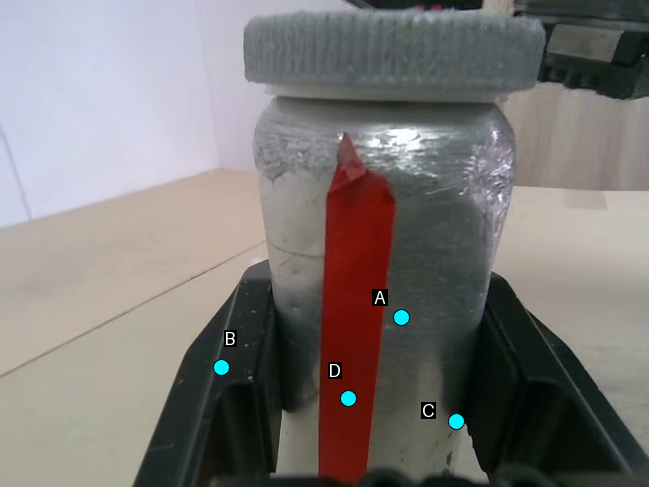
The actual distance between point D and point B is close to 0.02 m.
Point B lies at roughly 0.06 m from the camera.
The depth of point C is 0.08 m.
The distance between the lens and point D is 0.07 m.
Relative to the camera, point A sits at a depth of 0.06 m.
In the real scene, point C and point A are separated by 0.03 m, point to point.
